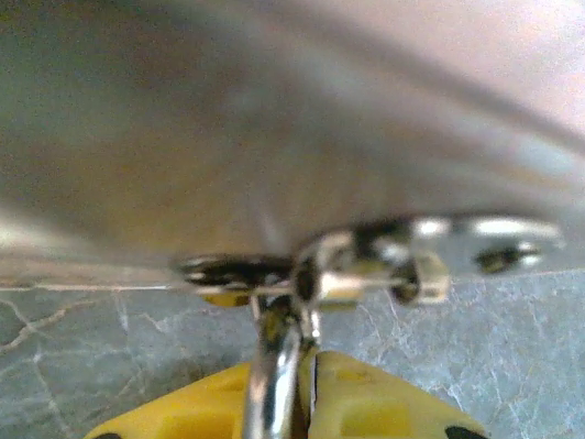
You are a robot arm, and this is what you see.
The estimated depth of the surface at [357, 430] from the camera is 2.8 in.
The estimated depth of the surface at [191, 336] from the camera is 3.8 in.
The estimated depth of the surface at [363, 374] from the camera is 3.2 in.
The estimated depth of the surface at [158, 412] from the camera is 2.7 in.
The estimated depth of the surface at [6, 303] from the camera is 3.0 in.
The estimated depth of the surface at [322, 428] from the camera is 2.5 in.
